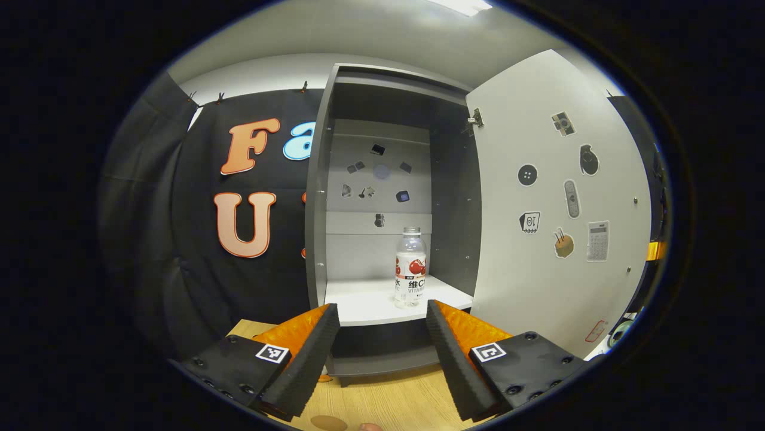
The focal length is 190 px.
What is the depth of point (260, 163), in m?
0.662
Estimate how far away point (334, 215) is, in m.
0.565
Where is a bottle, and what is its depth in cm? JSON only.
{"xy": [410, 250], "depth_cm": 36.1}
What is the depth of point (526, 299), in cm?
22.9
